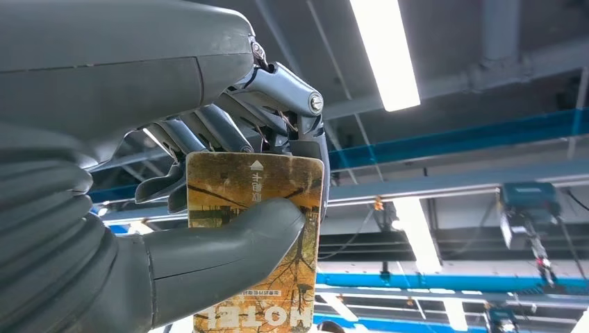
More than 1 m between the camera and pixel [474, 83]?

yes

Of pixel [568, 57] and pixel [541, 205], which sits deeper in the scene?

pixel [541, 205]

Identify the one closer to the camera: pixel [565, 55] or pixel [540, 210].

pixel [565, 55]

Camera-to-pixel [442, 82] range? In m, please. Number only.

2.00

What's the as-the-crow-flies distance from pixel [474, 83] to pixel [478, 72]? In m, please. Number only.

0.07

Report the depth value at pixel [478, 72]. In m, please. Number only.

1.90

